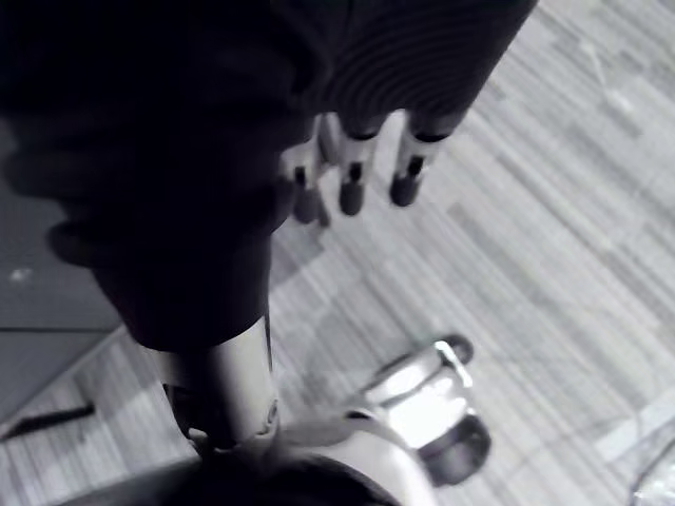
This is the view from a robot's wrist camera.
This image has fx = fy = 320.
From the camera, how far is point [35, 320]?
roughly 29.3 centimetres
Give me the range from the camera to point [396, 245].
roughly 63.0 centimetres
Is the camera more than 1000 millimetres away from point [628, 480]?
no
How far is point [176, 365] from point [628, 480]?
roughly 72.1 centimetres
